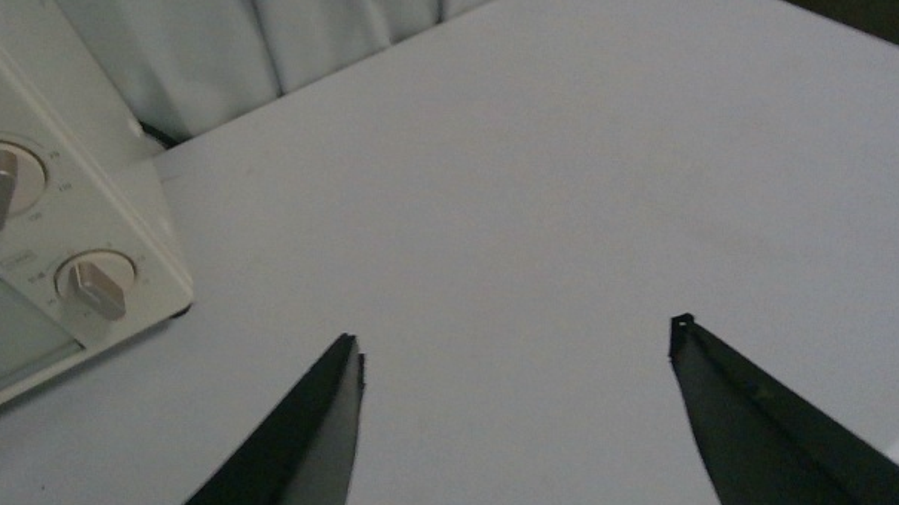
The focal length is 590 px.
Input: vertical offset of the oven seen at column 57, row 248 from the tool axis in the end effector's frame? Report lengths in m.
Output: 0.085 m down
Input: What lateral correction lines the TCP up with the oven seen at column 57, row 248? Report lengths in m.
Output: 0.191 m to the left
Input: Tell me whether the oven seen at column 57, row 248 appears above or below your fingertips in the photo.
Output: above
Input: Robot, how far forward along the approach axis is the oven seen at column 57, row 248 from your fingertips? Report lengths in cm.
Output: 15.4 cm
